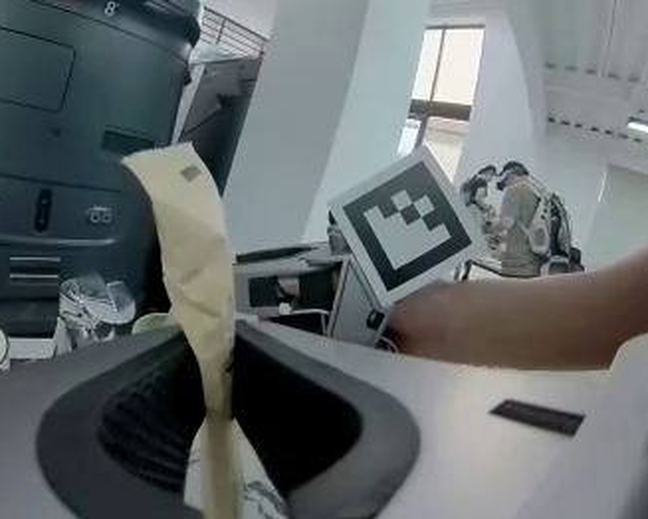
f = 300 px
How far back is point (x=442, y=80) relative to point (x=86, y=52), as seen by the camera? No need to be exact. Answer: roughly 4854 mm
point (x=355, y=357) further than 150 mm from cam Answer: no
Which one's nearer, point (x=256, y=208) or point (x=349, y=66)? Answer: point (x=349, y=66)
